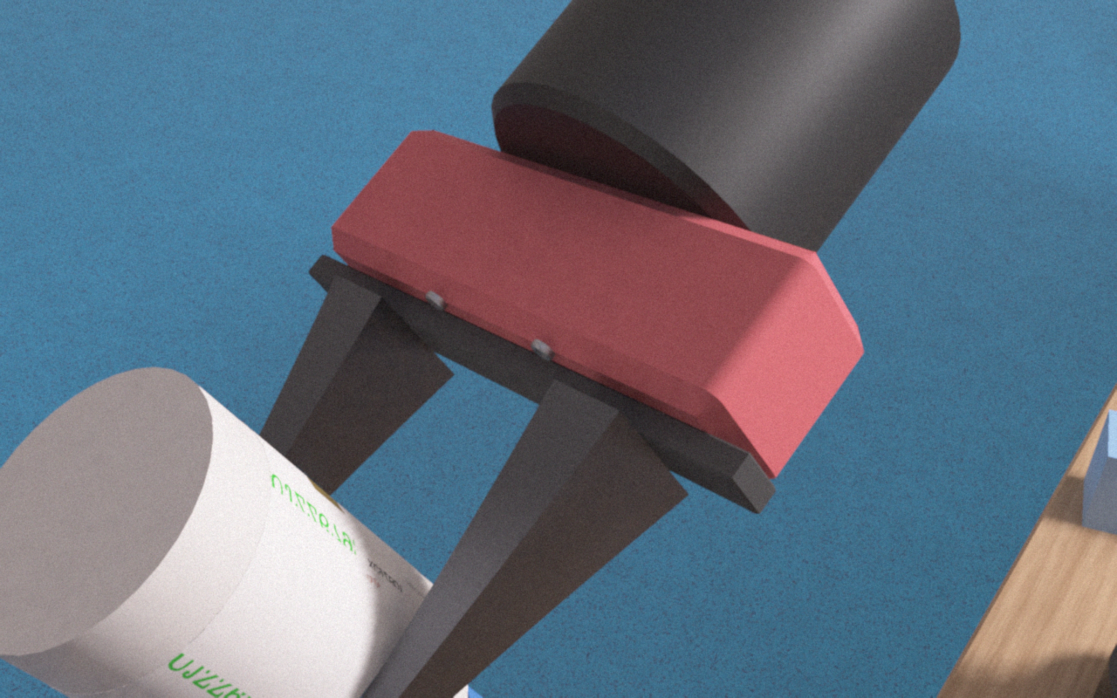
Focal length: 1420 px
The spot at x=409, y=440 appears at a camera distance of 2.16 m.
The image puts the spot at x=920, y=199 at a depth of 2.82 m.
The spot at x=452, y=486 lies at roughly 2.08 m from the camera.
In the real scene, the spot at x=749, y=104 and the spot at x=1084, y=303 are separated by 2.46 m, point to point.
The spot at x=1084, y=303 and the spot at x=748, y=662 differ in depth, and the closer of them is the spot at x=748, y=662.
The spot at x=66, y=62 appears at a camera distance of 3.11 m.
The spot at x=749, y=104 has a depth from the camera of 0.27 m.
